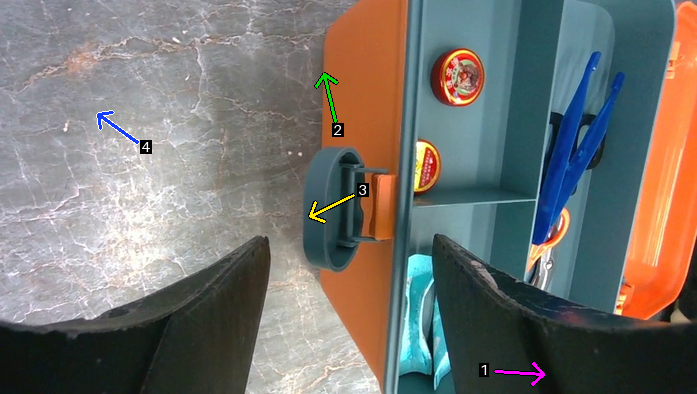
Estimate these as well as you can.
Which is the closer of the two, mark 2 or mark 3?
Mark 3.

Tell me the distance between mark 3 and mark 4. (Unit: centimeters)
16.2 cm.

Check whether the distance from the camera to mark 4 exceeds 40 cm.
No.

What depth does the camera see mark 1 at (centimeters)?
6.2 cm.

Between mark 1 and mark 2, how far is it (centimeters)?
21.0 cm.

